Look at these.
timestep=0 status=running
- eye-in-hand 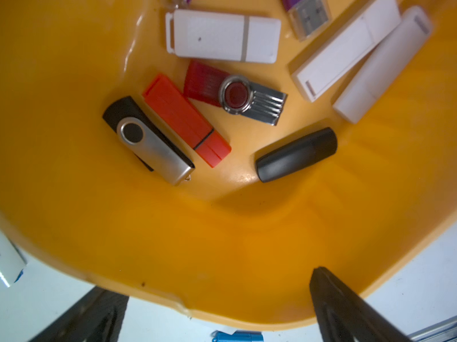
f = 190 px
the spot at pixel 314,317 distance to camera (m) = 0.09
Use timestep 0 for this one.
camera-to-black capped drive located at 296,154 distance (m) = 0.12
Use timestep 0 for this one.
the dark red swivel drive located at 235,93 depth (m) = 0.10
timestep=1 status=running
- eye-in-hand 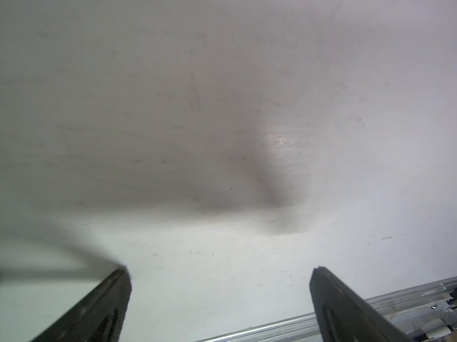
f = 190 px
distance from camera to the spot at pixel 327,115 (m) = 0.07
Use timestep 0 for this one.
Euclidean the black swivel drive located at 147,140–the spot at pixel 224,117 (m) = 0.05
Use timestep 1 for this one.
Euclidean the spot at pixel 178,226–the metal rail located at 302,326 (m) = 0.24
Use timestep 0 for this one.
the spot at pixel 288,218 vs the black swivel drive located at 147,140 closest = black swivel drive located at 147,140
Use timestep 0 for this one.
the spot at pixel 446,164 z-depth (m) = 0.09
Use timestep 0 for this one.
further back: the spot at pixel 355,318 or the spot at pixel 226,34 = spot at pixel 226,34
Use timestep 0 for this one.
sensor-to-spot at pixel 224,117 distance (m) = 0.11
